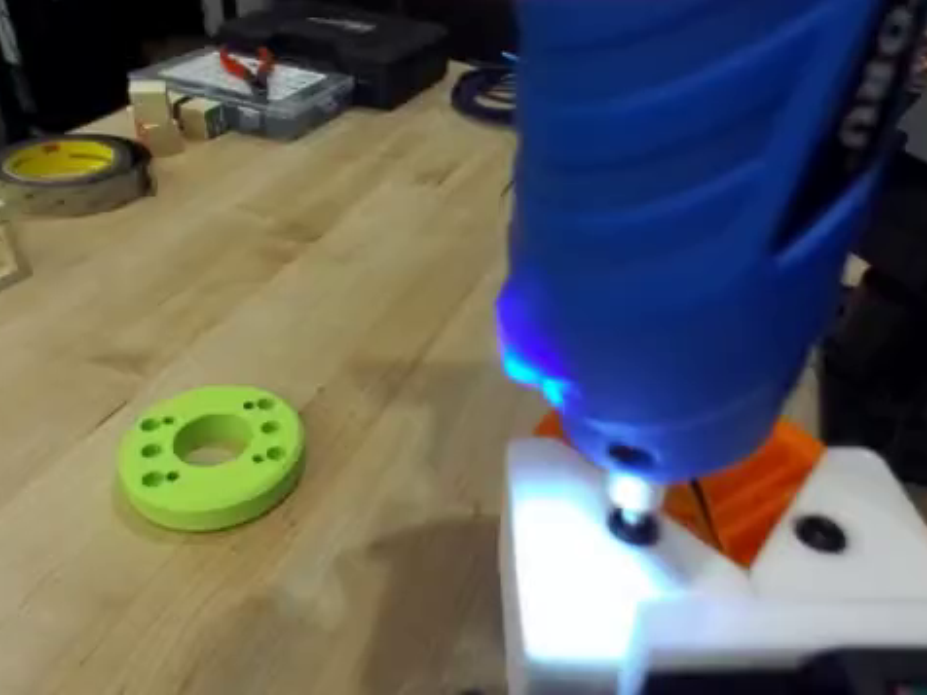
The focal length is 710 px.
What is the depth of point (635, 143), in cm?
9.0
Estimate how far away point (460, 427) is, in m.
0.407
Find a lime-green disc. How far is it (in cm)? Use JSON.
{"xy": [209, 458], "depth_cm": 37.0}
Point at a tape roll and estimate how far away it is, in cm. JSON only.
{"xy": [67, 176], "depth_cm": 58.3}
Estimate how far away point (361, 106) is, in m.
0.798
